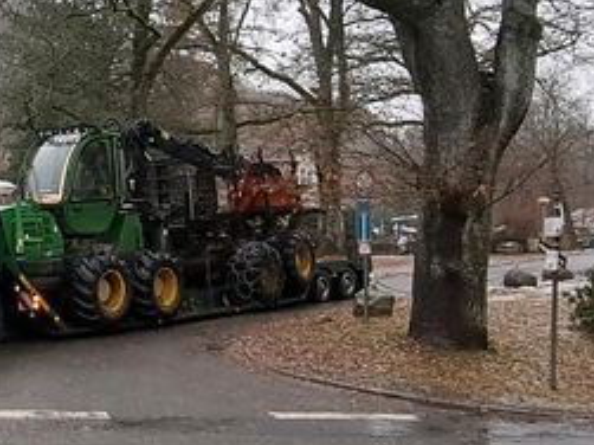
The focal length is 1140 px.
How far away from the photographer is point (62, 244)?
1541cm

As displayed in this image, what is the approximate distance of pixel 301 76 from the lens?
33134 mm

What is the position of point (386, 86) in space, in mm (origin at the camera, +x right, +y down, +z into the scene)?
(2257, -3693, 31924)

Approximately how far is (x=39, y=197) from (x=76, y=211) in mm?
600

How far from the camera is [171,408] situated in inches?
394

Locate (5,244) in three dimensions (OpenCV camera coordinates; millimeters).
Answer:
(-3751, 309, 14375)

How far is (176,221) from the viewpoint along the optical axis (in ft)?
61.3

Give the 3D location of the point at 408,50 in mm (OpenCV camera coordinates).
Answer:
(1276, -2104, 14480)

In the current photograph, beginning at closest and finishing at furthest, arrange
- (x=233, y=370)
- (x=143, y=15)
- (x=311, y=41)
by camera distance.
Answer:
(x=233, y=370)
(x=143, y=15)
(x=311, y=41)

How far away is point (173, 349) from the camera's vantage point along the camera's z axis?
47.7 ft

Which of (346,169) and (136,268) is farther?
(346,169)

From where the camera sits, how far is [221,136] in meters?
32.0

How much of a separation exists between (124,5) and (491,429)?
19.9m

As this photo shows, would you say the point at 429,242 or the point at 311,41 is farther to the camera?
the point at 311,41

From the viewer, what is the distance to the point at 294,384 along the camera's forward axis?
1206 cm

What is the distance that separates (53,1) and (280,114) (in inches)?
289

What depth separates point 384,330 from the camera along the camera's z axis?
16.0 meters

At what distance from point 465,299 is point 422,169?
1610mm

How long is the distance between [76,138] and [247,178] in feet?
15.7

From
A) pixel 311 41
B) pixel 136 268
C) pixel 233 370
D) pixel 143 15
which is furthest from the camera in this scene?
pixel 311 41

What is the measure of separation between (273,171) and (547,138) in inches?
977

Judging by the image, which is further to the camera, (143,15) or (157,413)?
(143,15)

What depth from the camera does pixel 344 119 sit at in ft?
99.8
